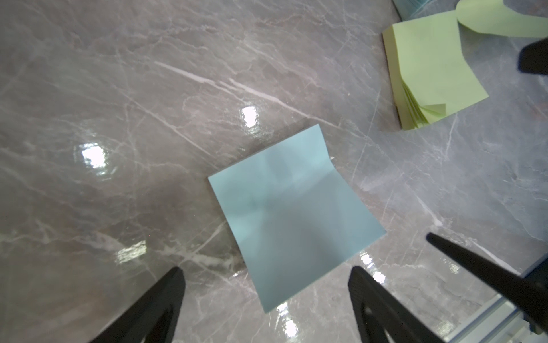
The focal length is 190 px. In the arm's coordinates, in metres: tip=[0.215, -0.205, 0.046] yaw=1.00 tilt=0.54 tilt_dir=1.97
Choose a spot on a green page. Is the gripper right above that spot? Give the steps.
Green page: at (484, 16)
Where the gripper would land: (259, 261)
Offset right in the picture ≈ 0.234 m
Offset up in the picture ≈ 0.186 m
Picture right, in the arm's axes = (cos(yaw), sin(yaw)) = (cos(1.00), sin(1.00)) = (0.540, 0.841)
Picture up, in the arm's axes = (-sin(yaw), cos(yaw)) = (-0.841, 0.540)
Move = offset right × picture right + offset up × picture up = 0.234 × (0.540, 0.841) + 0.186 × (-0.841, 0.540) = (-0.030, 0.297) m
New position = tip + move = (0.215, -0.205) + (-0.030, 0.297) = (0.185, 0.092) m
Length of the move = √((-0.030)² + 0.297²) = 0.299 m
Lined up (within 0.02 m)? 0.299 ≥ 0.02, so no
